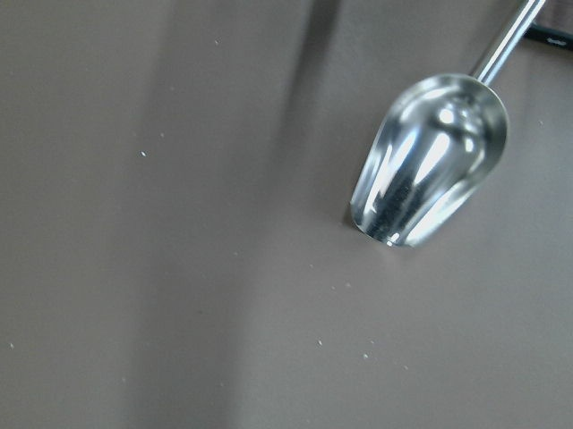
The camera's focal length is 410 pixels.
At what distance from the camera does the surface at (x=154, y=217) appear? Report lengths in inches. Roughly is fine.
Somewhere near 14 inches.
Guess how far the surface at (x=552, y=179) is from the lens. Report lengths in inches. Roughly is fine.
14 inches or so.
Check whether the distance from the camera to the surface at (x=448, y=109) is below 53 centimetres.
Yes
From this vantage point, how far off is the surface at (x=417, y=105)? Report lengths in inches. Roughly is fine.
It's roughly 13 inches from the lens.
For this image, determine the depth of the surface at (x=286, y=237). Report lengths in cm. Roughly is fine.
36 centimetres, roughly.
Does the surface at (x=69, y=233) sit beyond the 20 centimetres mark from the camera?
Yes
